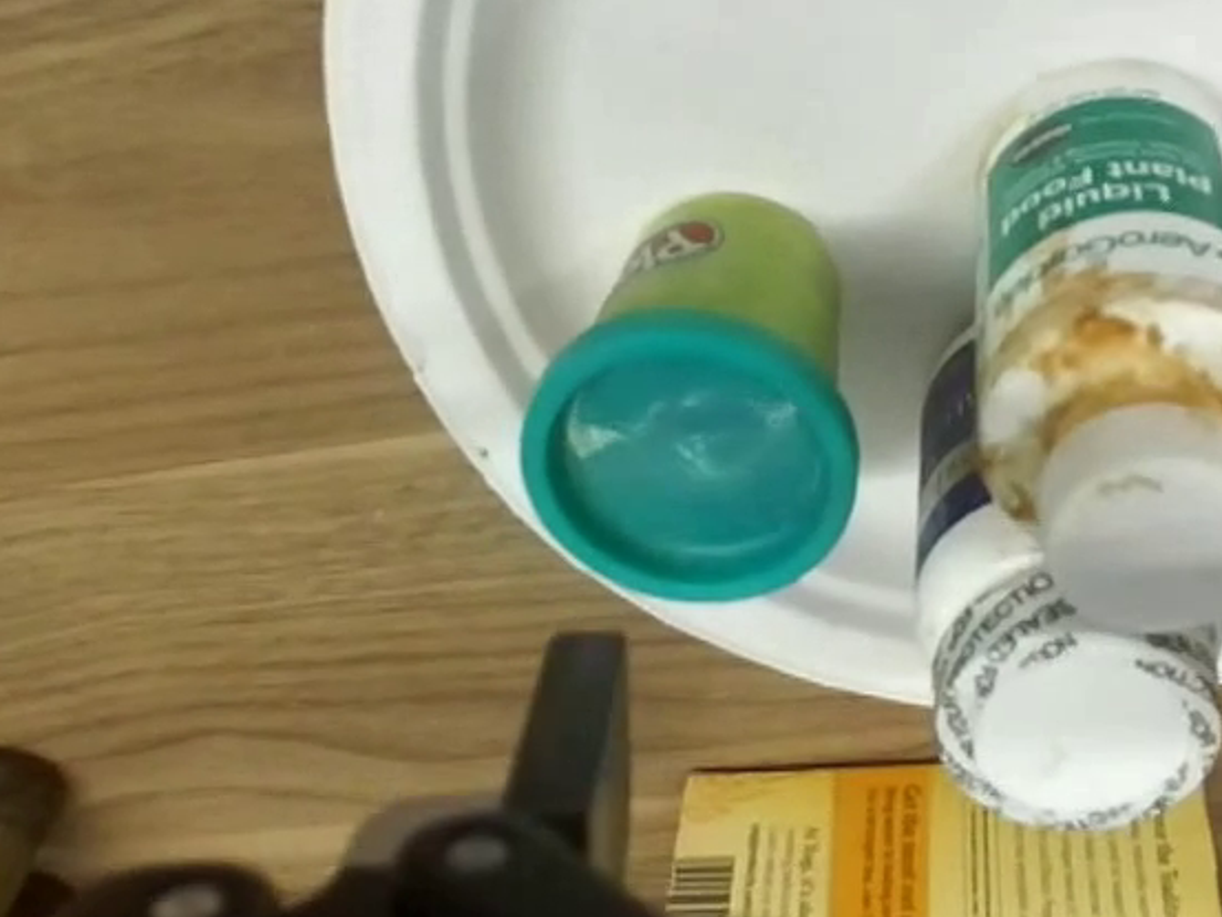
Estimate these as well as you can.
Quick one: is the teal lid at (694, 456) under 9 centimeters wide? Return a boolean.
true
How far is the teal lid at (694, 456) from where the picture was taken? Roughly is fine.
24 centimeters
